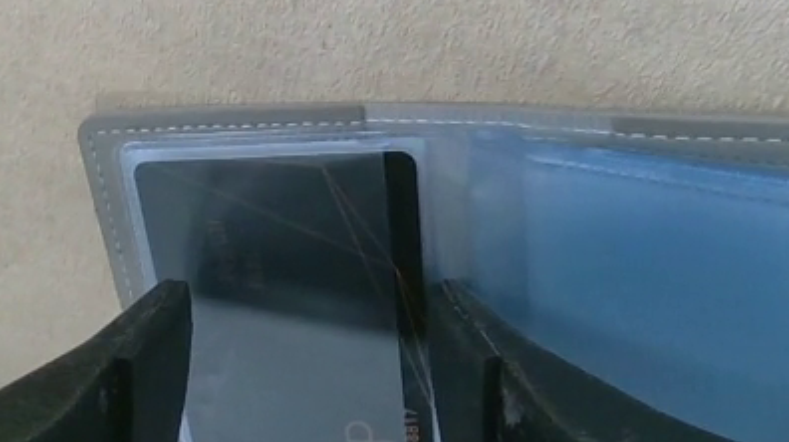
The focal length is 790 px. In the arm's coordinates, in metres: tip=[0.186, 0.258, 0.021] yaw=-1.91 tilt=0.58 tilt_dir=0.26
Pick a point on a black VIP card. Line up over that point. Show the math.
Black VIP card: at (293, 251)
Spot straight below the gripper: (315, 286)
Gap right in the image ≈ -0.005 m
Gap up in the image ≈ 0.007 m
Image right, in the arm's axes = (cos(yaw), sin(yaw)) = (cos(-1.91), sin(-1.91)) = (-0.333, -0.943)
Image up, in the arm's axes = (-sin(yaw), cos(yaw)) = (0.943, -0.333)
Move = gap right × image right + gap up × image up = -0.005 × (-0.333, -0.943) + 0.007 × (0.943, -0.333) = (0.008, 0.002) m
Goal = tip + move = (0.186, 0.258) + (0.008, 0.002) = (0.194, 0.260) m
Length of the move = √(0.008² + 0.002²) = 0.008 m
Lined up already (within 0.02 m)? 0.008 < 0.02, so yes
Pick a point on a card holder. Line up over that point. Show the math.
Card holder: at (754, 303)
Spot straight below the gripper: (315, 286)
Gap right in the image ≈ 0.075 m
Gap up in the image ≈ 0.010 m, ignoring height (the point only appears below the landing spot because of the viewpoint)
Image right, in the arm's axes = (cos(yaw), sin(yaw)) = (cos(-1.91), sin(-1.91)) = (-0.333, -0.943)
Image up, in the arm's axes = (-sin(yaw), cos(yaw)) = (0.943, -0.333)
Move = gap right × image right + gap up × image up = 0.075 × (-0.333, -0.943) + 0.010 × (0.943, -0.333) = (-0.016, -0.074) m
Goal = tip + move = (0.186, 0.258) + (-0.016, -0.074) = (0.170, 0.184) m
Length of the move = √((-0.016)² + (-0.074)²) = 0.076 m
Lined up already (within 0.02 m)? 0.076 ≥ 0.02, so no
